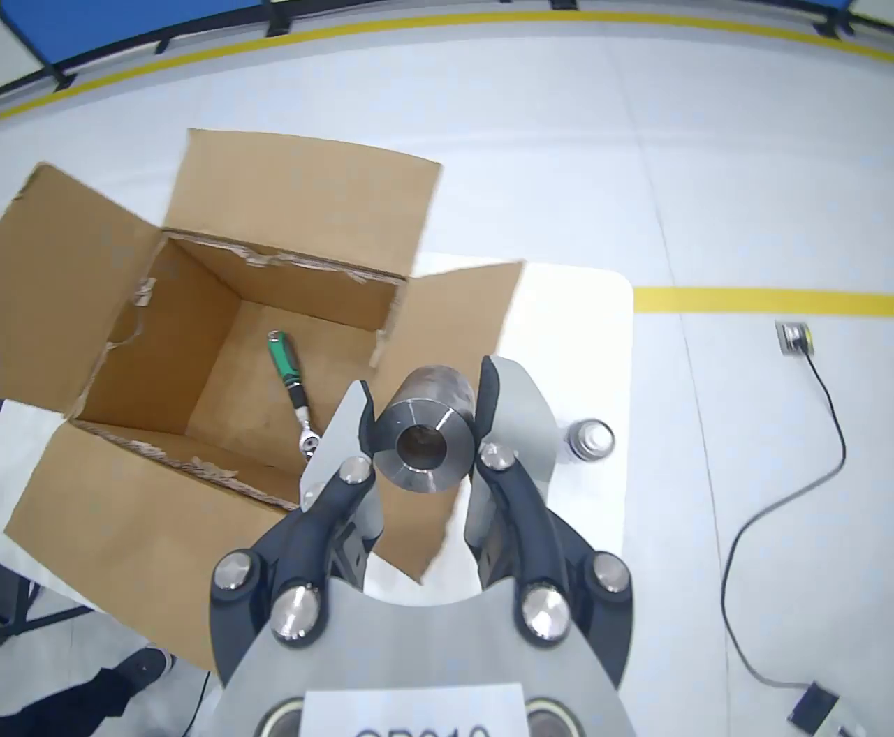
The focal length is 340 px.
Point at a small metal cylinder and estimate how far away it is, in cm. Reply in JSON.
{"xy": [591, 440], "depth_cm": 33.3}
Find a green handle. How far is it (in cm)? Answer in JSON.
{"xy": [285, 360], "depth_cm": 47.0}
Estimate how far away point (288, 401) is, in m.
0.479
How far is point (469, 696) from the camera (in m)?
0.053
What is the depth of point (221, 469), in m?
0.353
